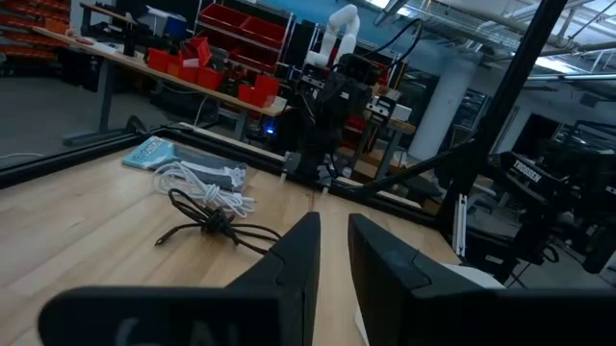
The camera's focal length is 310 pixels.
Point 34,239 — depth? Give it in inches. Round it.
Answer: 13 in.
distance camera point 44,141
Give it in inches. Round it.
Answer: 98 in.
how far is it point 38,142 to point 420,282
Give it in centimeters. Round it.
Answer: 324 cm.
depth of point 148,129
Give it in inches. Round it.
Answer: 29 in.
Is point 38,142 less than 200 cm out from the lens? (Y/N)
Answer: N.
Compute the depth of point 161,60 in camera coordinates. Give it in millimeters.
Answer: 2433 mm.
